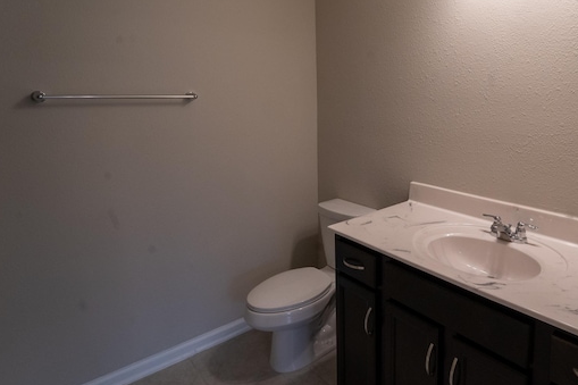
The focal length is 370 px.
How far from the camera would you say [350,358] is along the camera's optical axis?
156 cm

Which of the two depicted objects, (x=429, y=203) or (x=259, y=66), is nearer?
(x=429, y=203)

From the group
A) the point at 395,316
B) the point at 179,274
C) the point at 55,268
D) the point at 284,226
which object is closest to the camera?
the point at 395,316

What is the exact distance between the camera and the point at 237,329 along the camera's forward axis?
7.46ft

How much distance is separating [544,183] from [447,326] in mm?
671

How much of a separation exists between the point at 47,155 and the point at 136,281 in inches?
28.5

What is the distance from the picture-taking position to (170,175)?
189 centimetres

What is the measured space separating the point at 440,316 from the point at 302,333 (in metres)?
0.96

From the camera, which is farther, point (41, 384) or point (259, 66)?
point (259, 66)

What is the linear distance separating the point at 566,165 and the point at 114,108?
6.02 feet

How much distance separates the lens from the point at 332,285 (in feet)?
6.42

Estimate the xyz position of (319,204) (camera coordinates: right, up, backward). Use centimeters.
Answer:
(18, -7, -220)

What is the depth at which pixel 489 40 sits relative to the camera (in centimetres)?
143

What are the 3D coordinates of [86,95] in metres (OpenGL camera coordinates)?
(-0.87, 0.42, -1.59)

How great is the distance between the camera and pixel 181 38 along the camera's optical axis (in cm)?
179

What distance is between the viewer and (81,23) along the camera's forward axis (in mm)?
1545

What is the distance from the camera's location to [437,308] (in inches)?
46.5

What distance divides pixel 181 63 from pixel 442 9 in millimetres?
1224

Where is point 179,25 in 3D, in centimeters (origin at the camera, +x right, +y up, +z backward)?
(-53, 81, -177)

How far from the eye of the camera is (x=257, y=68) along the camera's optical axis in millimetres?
2071

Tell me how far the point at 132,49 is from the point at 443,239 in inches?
61.8

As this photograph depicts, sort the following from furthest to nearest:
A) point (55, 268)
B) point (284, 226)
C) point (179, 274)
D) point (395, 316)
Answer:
point (284, 226) > point (179, 274) > point (55, 268) > point (395, 316)

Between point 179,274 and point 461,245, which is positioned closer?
point 461,245
